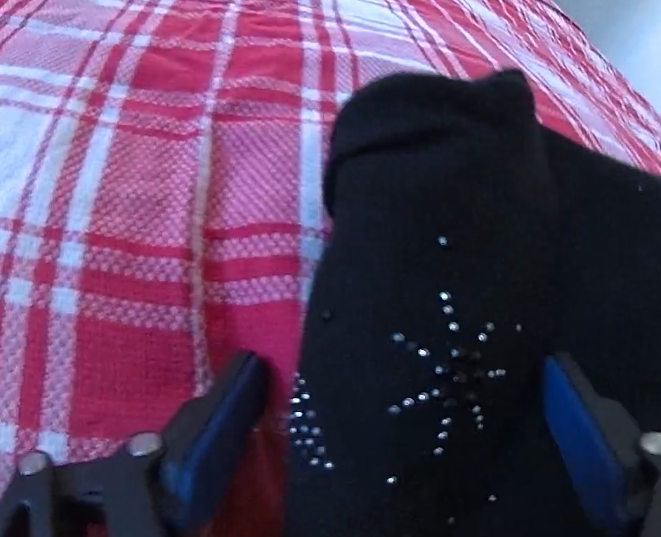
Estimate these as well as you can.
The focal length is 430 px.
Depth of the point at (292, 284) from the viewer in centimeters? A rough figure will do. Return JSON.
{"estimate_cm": 12}

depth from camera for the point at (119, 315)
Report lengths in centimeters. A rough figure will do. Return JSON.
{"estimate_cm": 10}

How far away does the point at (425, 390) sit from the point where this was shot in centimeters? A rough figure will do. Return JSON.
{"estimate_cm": 9}

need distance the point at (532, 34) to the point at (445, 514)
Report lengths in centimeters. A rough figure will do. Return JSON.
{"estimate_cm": 57}

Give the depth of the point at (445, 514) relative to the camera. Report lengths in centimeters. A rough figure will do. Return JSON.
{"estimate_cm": 9}

